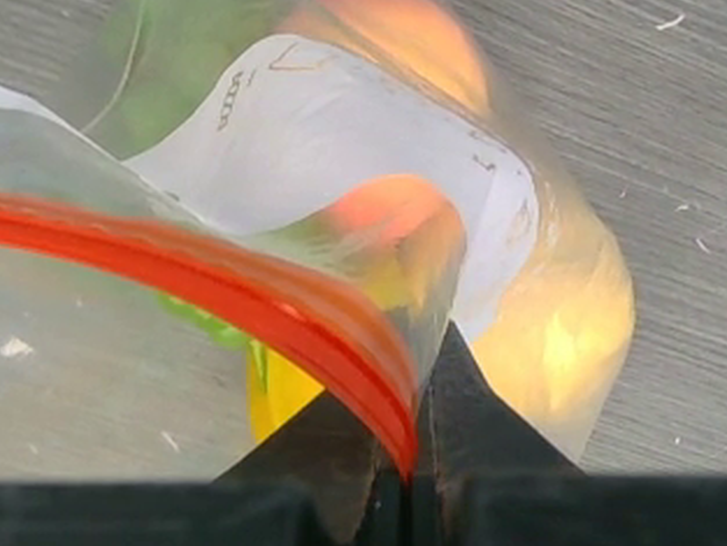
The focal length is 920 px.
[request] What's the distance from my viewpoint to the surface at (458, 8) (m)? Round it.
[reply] approximately 0.33 metres
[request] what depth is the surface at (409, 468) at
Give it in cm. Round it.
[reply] approximately 9 centimetres
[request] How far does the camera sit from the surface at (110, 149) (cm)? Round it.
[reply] approximately 33 centimetres
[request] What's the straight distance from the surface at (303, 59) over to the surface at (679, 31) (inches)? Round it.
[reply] approximately 6 inches
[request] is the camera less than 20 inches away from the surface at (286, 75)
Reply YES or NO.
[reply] YES
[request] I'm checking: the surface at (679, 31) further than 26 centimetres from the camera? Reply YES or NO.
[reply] YES
